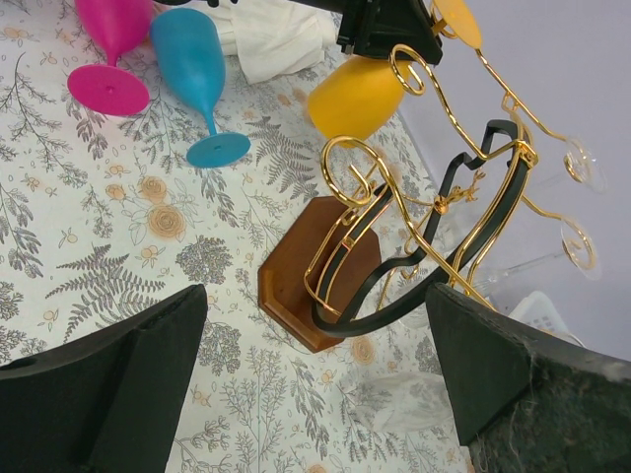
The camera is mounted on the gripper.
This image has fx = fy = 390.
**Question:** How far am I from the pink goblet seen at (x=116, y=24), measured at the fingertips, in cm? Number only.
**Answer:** 41.8

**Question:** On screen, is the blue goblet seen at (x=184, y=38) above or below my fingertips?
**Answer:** above

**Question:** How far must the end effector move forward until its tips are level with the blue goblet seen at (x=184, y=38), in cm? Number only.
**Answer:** 37.5

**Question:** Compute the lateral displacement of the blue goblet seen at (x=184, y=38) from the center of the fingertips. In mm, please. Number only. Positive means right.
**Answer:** -154

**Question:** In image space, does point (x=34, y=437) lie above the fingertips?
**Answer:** no

